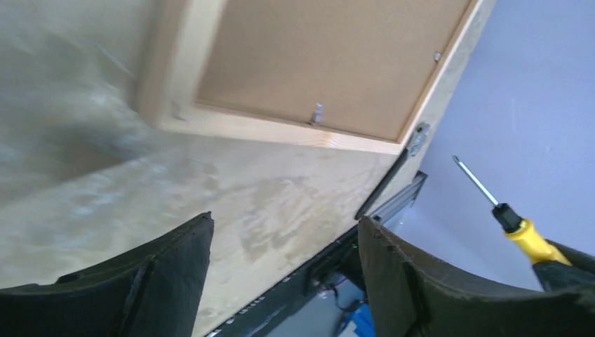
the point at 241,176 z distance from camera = 223mm
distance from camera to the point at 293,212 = 313mm
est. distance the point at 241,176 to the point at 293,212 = 104mm
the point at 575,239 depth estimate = 528mm
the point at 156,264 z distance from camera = 87mm
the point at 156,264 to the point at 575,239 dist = 693mm
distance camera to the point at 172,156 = 170mm
